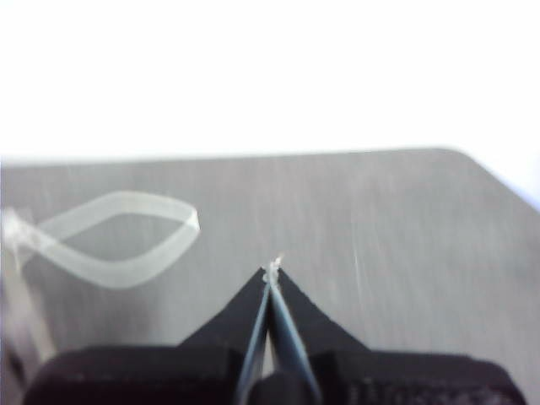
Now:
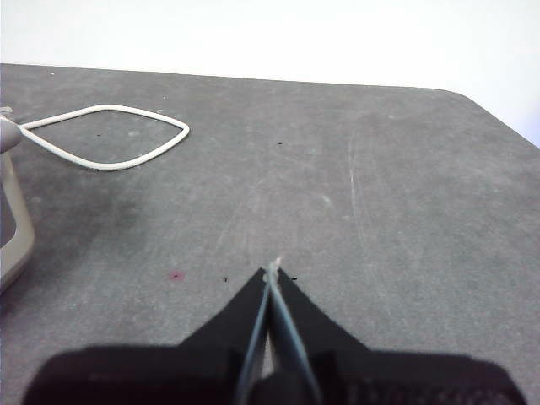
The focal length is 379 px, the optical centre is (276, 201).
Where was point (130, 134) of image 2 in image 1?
[142, 228]
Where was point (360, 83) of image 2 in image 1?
[361, 147]
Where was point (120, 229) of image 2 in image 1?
hidden
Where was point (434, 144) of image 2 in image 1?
[434, 218]
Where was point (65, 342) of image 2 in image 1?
out of view
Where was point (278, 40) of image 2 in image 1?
[279, 113]
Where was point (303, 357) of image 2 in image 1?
on the gripper
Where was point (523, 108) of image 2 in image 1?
[524, 160]
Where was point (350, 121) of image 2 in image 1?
[352, 195]
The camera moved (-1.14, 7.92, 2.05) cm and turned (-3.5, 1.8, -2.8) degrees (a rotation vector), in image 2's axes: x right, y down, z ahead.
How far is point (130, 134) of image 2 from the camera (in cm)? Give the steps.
In image 1: (142, 228)
Lens distortion: small
With the camera's turn undone = (142, 228) rotated by (3.5, -1.8, 2.8) degrees = (128, 198)
Shift in y = 198 − 134 = 64 px
Pixels from centre = 198 − 201 = -3 px
Depth = (focal length × move down − pixels from centre × move ahead) ÷ shift = (379 × 7.92 − (-3) × 2.05) ÷ 64 = (3001.68 − (-6.15)) ÷ 64 = 3007.83 ÷ 64 = 47.0 cm
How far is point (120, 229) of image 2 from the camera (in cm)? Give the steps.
In image 1: hidden, so can't triangulate
Depth by eye ≈ 32.1 cm
